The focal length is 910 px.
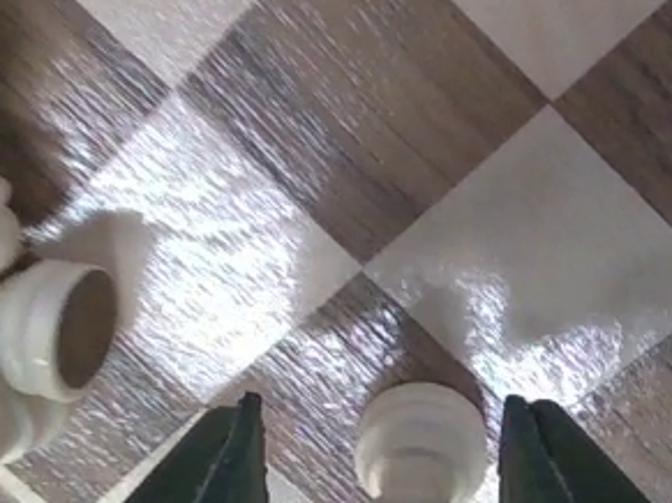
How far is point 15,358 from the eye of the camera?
10.4 centimetres

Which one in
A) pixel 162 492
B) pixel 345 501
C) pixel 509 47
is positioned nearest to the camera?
pixel 162 492

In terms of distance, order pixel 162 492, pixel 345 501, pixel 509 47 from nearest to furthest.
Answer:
pixel 162 492 < pixel 509 47 < pixel 345 501

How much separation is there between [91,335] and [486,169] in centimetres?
5.1

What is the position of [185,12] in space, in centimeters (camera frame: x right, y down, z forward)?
(-1.7, -2.7, 9.9)

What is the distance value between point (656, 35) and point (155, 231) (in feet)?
0.20

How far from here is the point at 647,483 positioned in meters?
0.12

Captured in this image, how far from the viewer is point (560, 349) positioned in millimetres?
110

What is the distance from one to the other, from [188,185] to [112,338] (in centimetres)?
2.3

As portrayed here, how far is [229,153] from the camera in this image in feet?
0.35

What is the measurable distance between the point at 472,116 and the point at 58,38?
0.158 ft

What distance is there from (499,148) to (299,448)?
0.05 meters

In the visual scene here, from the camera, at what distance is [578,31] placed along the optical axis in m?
0.09

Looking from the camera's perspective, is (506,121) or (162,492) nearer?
(162,492)

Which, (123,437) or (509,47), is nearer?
(509,47)

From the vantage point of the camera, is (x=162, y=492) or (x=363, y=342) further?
(x=363, y=342)

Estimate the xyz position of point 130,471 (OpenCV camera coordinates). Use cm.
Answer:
(-2.8, 3.0, 12.8)

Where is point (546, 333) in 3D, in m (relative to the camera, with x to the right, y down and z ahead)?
(0.025, 0.010, 0.109)

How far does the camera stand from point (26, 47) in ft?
0.34

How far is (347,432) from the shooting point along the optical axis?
120mm

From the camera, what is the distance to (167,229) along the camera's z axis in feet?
0.36

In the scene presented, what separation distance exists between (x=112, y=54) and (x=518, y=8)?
4.6 centimetres

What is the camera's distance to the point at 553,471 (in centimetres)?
7.6
